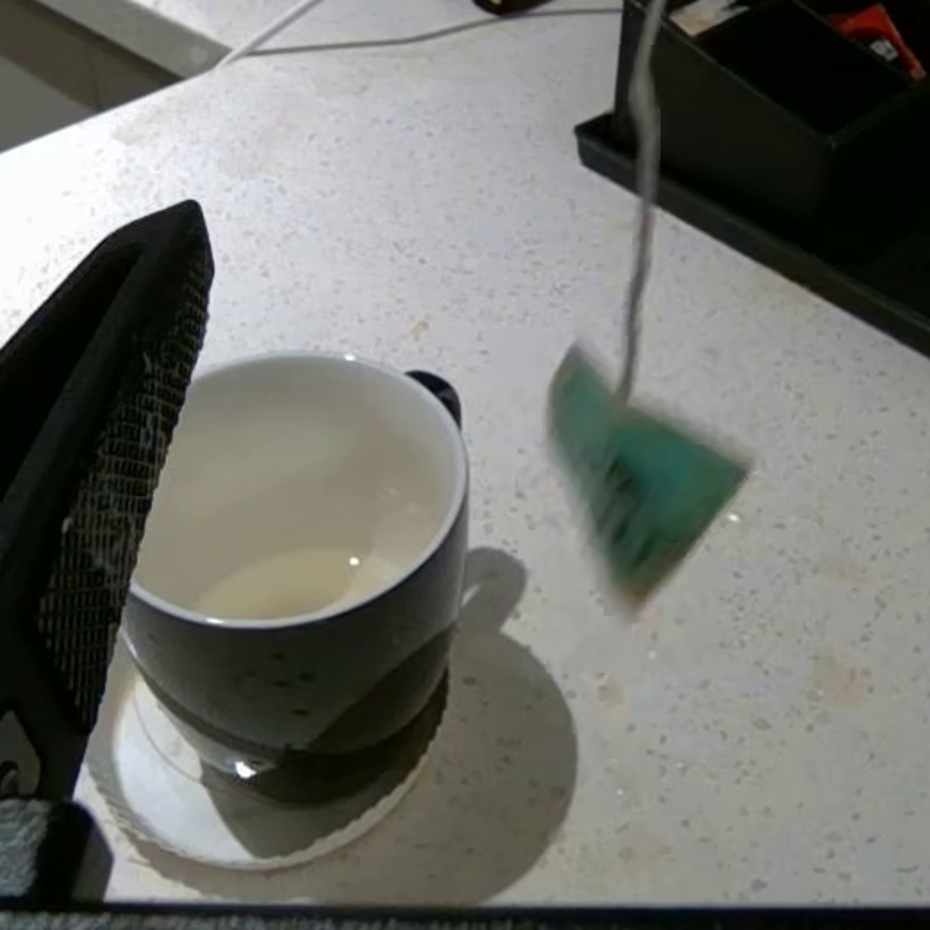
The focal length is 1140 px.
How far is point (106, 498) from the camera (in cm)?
9.7
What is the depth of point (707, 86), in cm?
50.1
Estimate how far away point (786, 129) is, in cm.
48.3
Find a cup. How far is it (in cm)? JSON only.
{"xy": [304, 539], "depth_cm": 29.7}
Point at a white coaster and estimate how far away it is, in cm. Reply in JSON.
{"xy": [249, 834], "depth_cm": 29.8}
